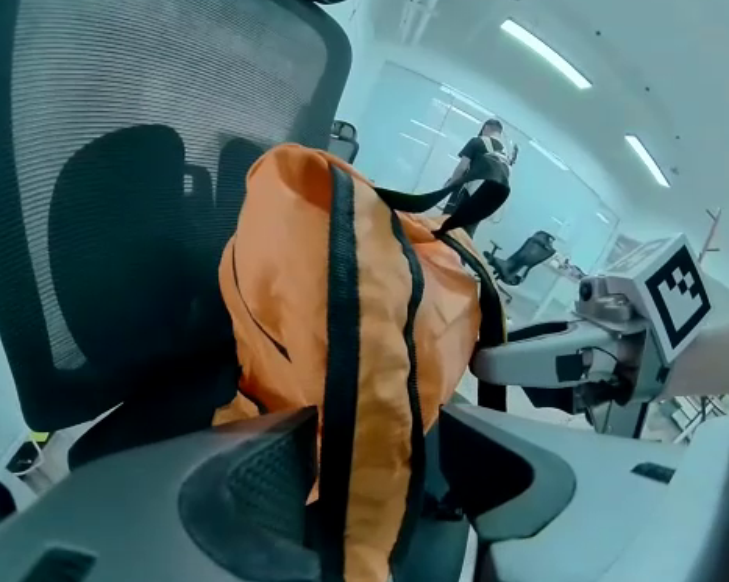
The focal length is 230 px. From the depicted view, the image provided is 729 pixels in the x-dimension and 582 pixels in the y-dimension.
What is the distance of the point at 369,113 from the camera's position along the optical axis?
2.889 metres

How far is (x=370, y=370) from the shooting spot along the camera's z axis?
0.270 ft

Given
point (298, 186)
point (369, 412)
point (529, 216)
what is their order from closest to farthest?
point (369, 412), point (298, 186), point (529, 216)

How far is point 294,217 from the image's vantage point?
10.6 cm

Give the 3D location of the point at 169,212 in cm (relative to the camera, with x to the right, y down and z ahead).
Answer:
(-20.7, -8.3, 20.7)

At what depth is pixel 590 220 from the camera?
3.458m

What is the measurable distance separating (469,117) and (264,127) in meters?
3.876

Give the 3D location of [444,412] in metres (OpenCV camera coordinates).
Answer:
(0.031, 0.047, 0.082)

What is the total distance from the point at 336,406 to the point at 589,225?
580.2cm

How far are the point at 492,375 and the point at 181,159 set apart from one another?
1.164 feet

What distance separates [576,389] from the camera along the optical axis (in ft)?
0.500

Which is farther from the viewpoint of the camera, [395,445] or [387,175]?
[387,175]

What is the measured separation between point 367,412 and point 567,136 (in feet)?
16.830

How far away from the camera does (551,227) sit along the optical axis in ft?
11.689

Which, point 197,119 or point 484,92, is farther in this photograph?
point 484,92

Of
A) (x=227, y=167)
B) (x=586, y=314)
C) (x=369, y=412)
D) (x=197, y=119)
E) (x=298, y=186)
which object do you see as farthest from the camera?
(x=227, y=167)

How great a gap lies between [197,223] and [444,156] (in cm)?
374.1

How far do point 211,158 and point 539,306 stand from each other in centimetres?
448.3

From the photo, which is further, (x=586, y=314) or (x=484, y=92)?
(x=484, y=92)

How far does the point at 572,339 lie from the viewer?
127 mm

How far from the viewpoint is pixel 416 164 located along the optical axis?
3.200 m

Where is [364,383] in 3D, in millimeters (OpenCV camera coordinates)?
(0, 31, 76)

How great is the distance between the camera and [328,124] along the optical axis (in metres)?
0.380
